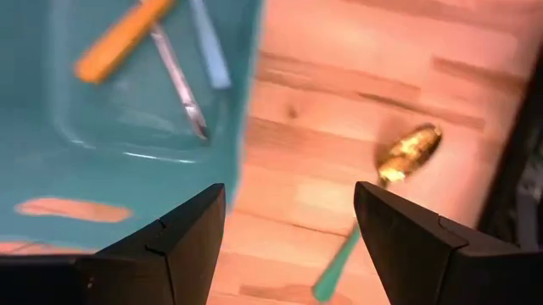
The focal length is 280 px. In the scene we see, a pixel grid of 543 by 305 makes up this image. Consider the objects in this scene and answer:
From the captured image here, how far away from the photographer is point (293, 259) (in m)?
0.276

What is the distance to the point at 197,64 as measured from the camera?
23.2 centimetres

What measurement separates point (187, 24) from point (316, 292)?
0.282m

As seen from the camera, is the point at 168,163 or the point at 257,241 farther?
the point at 257,241

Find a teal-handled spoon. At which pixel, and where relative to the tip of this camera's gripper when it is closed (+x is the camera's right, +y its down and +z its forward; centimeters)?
(407,152), offset (11.4, -1.7, 13.9)

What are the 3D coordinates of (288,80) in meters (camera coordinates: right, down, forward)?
(0.016, -0.062, 0.243)

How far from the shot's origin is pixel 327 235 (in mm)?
273

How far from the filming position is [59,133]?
23.5 cm

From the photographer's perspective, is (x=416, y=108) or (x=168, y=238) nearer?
(x=168, y=238)

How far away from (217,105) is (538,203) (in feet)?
1.005

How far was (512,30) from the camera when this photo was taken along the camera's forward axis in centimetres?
24.3

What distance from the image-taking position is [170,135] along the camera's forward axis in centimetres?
24.4

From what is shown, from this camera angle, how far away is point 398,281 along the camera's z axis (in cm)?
7.9

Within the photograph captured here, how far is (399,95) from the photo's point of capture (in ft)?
0.823

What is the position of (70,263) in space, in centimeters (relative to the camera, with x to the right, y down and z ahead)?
(-2.5, 1.4, 3.4)

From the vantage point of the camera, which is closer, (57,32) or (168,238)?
(168,238)

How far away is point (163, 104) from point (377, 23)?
19.8cm

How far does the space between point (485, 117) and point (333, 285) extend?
8.65 inches
